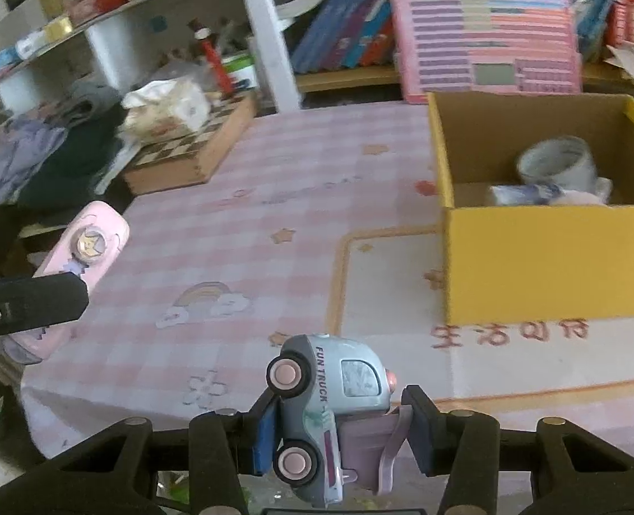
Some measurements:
Q1. depth of the spot at (264,111)
A1. The camera is 31.3 inches from the spot at (264,111).

Q2. Between the spot at (438,354) and the spot at (589,182), what's the distance?
A2. It's about 9.3 inches.

Q3. Which of these is closer to the viewer: the spot at (255,389) or the spot at (557,285)?
A3. The spot at (557,285), it seems.

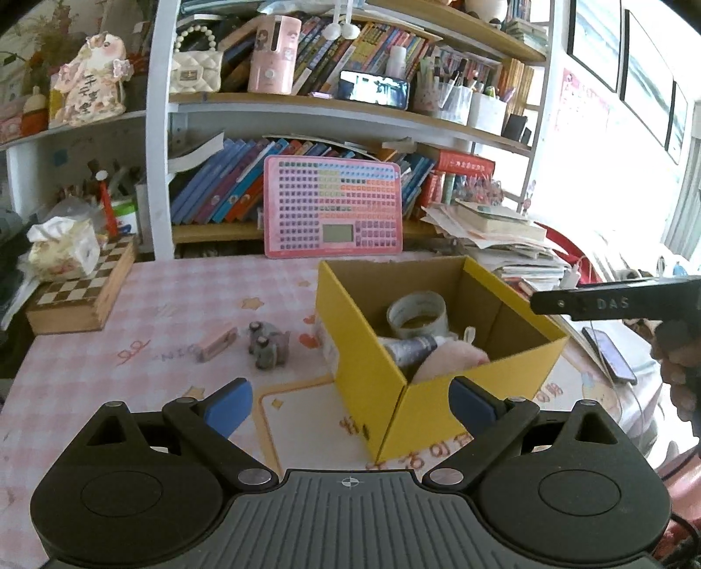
Q4. depth of the spot at (295,444)
A4. The camera is 11.9 inches from the spot at (295,444).

Q5. Between the spot at (111,232) and the spot at (577,210), what's the distance?
A5. It's about 73.9 inches.

Q6. Which of these is closer to the viewer: the spot at (86,256) or the spot at (577,210)?
A6. The spot at (86,256), it seems.

